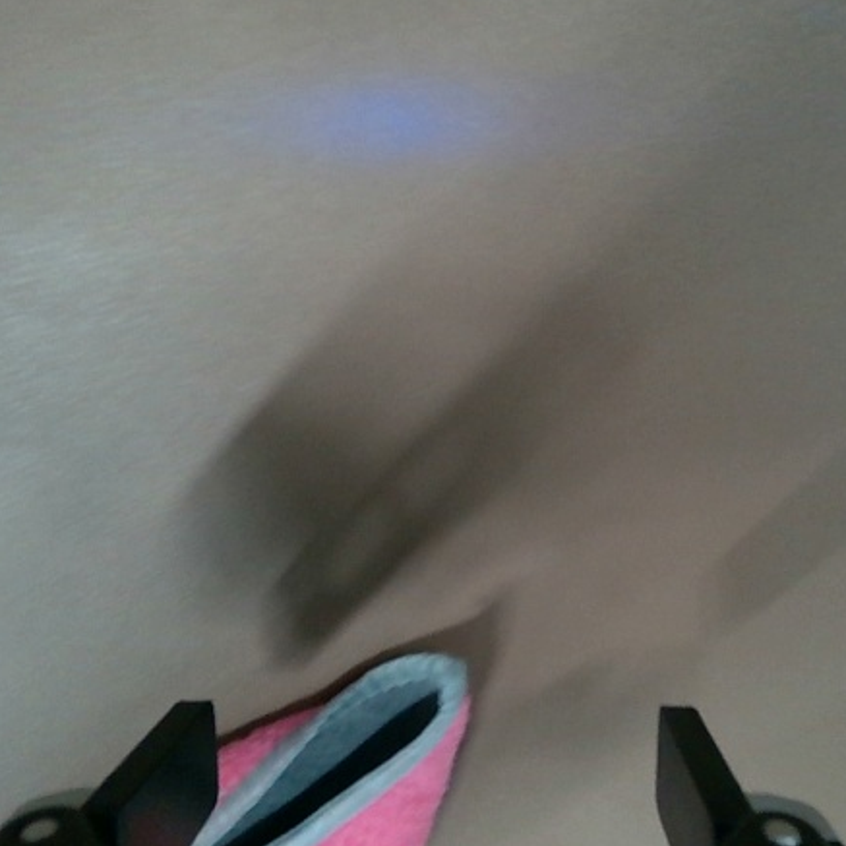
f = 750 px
In the gripper's forward direction, the gap from the tips to the towel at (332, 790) measures 11 millimetres.
To reach the towel, the hand has to go left.
Per the wrist feed, pointing the jaws at the towel needs a move down.
